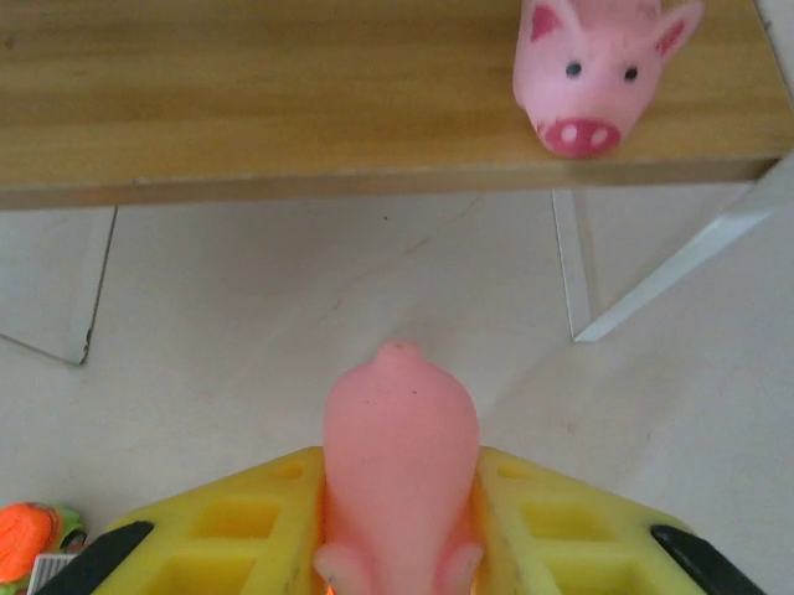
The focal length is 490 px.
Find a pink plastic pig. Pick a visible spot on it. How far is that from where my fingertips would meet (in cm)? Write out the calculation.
Where the fingertips would meet: at (401, 471), depth ≈ 9.4 cm
Pink plastic pig: at (401, 446), depth ≈ 7.4 cm
Forward = object depth - fingertip depth = 7.4 - 9.4 = -2.0 cm
Right of the fingertips ≈ 0.0 cm
Down from the fingertips ≈ -1.1 cm
Straight-line distance = sqrt(forward^2 + right^2 + down^2) = sqrt((-2.0)^2 + 0.0^2 + (-1.1)^2) = 2.3 cm
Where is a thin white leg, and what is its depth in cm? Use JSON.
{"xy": [773, 191], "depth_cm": 11.7}
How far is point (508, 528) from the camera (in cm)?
6.2
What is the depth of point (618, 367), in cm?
25.8
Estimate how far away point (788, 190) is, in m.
0.115
